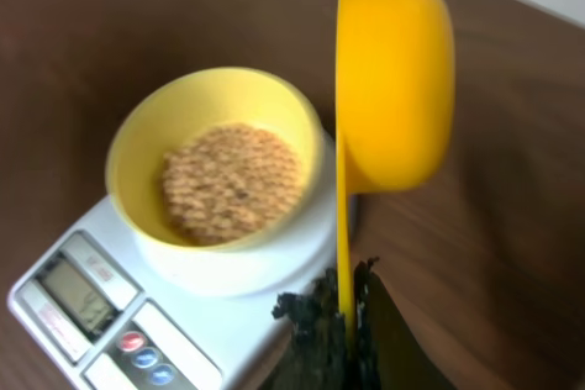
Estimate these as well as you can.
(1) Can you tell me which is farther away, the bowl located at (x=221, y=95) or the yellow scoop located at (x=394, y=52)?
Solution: It's the bowl.
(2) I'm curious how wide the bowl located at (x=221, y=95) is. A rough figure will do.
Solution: Looks like 12 centimetres.
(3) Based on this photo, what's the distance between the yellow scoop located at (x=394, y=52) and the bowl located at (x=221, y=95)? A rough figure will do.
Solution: Just about 19 centimetres.
